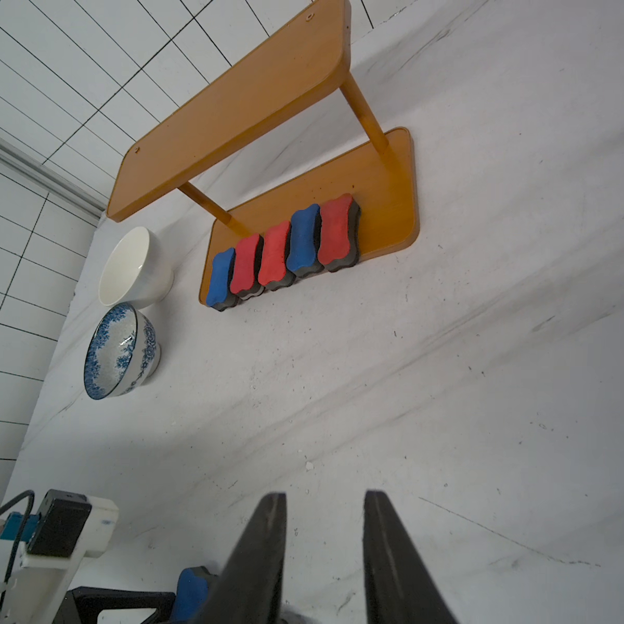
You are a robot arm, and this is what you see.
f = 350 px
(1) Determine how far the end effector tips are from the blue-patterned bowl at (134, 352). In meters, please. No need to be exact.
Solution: approximately 0.40m
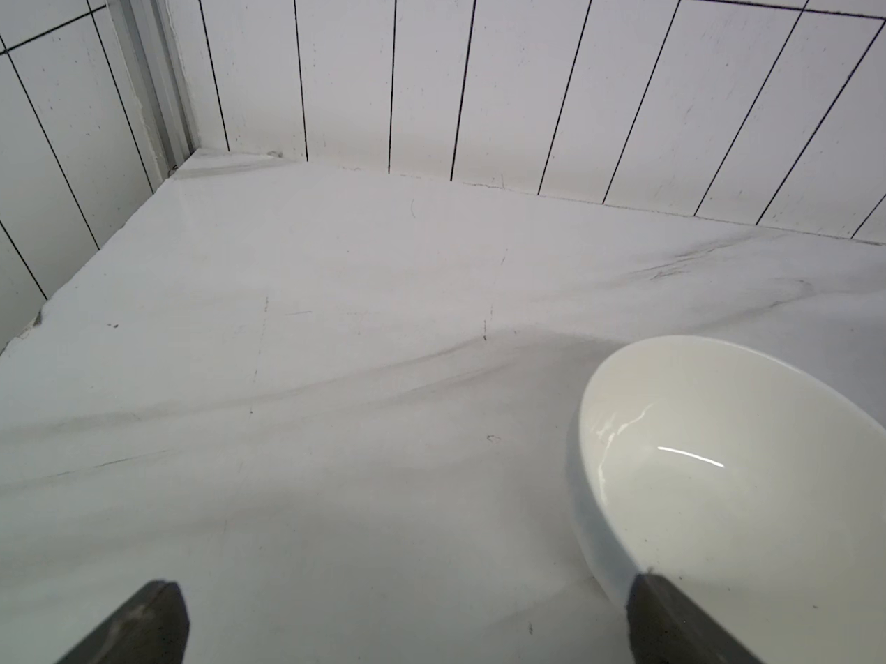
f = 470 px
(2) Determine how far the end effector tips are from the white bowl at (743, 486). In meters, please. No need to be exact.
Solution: approximately 0.18m
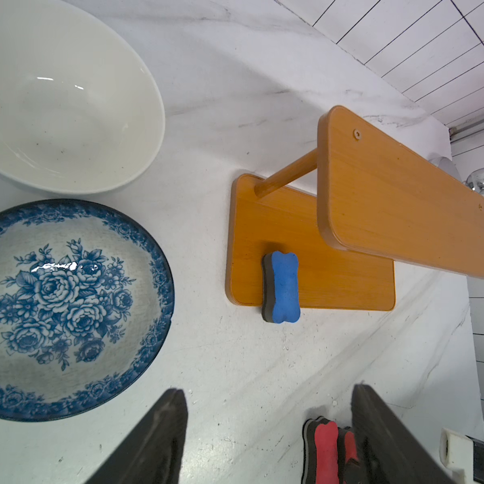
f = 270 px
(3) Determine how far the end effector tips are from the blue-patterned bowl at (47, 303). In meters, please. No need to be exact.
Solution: approximately 0.18m
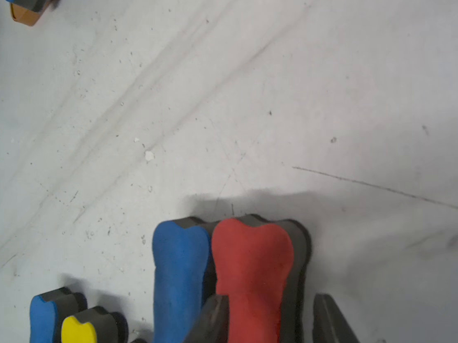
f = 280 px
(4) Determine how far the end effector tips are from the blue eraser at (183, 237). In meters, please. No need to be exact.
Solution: approximately 0.04m
